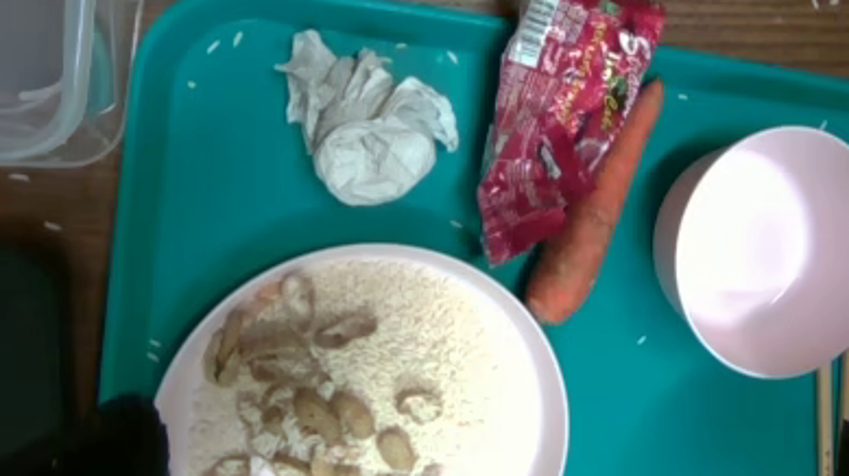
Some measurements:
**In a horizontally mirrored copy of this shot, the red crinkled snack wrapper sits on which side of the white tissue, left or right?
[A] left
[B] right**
A

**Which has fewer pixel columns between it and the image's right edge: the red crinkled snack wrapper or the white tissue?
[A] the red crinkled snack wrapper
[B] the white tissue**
A

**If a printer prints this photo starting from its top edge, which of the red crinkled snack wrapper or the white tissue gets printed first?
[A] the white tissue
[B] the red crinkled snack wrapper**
B

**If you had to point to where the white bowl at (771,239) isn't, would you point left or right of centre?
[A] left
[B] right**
A

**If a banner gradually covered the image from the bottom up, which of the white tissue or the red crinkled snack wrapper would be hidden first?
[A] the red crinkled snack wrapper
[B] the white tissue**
B

